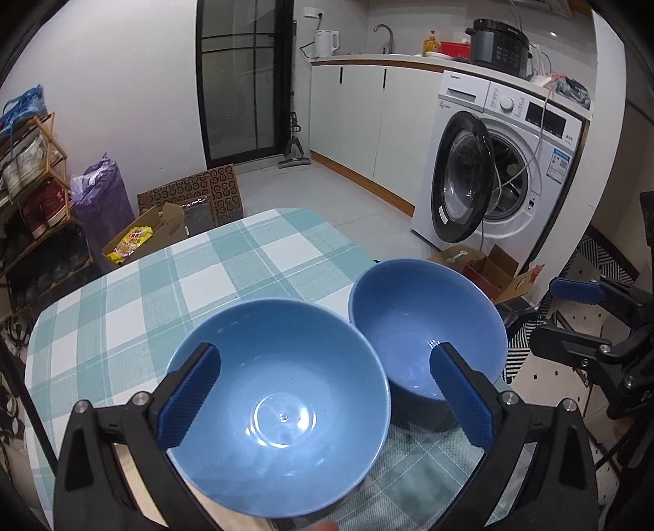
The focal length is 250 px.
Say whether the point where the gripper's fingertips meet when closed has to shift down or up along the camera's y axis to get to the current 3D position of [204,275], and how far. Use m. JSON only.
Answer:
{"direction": "up", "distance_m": 0.028}

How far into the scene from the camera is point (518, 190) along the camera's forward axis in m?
0.736

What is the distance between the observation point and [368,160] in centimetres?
146.1

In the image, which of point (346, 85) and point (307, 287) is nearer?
point (307, 287)

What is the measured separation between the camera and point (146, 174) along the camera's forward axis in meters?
0.855

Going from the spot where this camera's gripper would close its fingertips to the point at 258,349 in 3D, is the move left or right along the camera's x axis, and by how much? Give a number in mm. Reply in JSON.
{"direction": "left", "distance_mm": 62}

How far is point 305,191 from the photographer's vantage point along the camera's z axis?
5.089ft

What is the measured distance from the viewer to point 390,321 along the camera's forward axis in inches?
11.21

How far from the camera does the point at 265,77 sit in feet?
4.532

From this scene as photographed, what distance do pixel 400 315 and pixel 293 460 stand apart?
20.0 centimetres

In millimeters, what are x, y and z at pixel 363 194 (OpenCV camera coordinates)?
(245, -501, 1561)

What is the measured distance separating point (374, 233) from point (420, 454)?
1.129 m

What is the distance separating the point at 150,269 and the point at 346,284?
0.342 meters

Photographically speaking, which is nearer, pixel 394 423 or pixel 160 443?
pixel 160 443

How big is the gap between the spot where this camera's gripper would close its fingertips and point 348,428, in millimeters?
106

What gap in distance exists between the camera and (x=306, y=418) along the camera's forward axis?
8.28 inches

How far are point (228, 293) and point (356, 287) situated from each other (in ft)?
0.660

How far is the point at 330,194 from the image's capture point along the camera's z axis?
1.535m

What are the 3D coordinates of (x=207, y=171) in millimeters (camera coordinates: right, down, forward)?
(-555, -473, 1030)

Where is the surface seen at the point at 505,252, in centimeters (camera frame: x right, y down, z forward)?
(72.6, -7.8, 82.4)

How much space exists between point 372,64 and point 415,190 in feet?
2.626

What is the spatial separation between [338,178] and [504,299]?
1395 mm

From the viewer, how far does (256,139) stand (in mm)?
1690

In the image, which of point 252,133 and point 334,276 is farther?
point 252,133

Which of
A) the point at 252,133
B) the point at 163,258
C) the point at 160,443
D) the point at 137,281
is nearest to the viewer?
the point at 160,443

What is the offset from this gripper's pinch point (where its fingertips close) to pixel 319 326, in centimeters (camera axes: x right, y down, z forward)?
(-0.5, 1.2, 7.6)

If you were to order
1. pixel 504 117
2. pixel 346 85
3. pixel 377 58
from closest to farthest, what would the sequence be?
pixel 504 117
pixel 377 58
pixel 346 85
